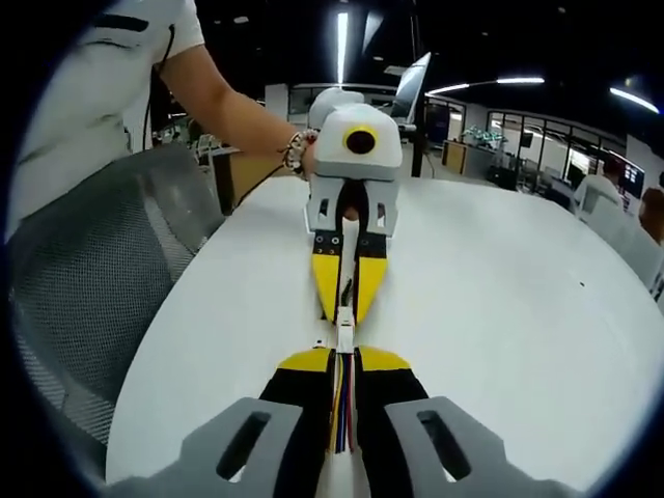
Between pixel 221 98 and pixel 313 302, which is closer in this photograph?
pixel 313 302

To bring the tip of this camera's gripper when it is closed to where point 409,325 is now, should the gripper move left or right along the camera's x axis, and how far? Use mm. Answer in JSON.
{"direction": "right", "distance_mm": 47}

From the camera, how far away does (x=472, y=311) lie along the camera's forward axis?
0.18 m

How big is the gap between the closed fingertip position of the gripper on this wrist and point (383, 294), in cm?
8.3

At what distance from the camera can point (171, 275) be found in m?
0.22

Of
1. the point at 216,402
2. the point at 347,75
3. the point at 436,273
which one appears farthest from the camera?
the point at 347,75

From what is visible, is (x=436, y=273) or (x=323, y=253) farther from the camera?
(x=436, y=273)

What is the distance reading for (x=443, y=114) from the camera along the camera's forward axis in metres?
4.70

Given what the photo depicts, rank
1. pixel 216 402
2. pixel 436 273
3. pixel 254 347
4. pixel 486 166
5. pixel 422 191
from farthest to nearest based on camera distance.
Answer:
pixel 486 166 > pixel 422 191 > pixel 436 273 > pixel 254 347 > pixel 216 402

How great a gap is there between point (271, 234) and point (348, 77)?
21.004 ft

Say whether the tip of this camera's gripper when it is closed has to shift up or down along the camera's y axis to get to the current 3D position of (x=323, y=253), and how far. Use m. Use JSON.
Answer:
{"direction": "up", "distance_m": 0.055}

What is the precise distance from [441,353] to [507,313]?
0.320 feet

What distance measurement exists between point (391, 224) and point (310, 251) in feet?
0.39

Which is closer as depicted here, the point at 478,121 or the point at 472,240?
the point at 472,240

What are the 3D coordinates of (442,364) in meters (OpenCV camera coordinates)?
(0.077, 0.083, 0.137)

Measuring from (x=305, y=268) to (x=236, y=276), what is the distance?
7.9 centimetres

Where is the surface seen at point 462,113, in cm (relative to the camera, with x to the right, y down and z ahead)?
(346.0, -397.3, 458.8)

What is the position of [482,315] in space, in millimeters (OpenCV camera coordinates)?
(137, 60, 172)

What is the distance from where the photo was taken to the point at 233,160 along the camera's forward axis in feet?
5.71

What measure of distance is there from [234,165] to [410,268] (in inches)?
80.37

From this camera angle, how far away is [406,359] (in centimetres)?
14.4

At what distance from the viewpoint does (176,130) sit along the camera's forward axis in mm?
3874

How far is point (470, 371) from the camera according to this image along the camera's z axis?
5.01 inches

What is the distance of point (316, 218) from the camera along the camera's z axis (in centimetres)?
17.8

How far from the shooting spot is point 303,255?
256 mm

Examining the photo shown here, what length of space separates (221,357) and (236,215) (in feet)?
0.93

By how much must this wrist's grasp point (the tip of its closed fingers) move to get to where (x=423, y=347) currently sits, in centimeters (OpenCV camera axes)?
(5.4, 1.8, 2.4)
